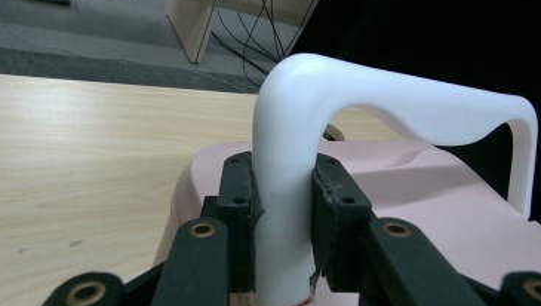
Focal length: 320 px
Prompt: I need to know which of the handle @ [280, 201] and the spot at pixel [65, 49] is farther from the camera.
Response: The spot at pixel [65, 49]

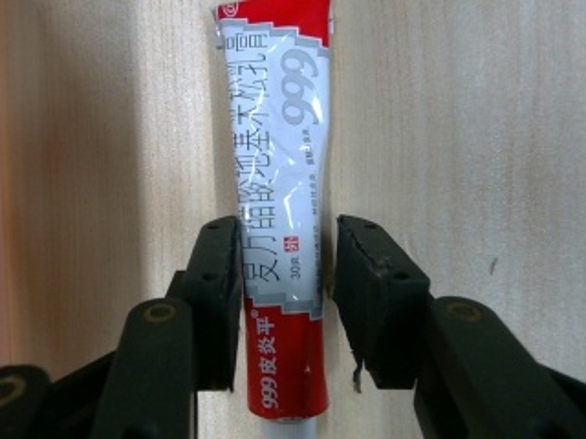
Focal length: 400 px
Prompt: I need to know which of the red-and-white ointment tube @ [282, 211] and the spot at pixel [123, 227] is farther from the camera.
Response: The spot at pixel [123, 227]

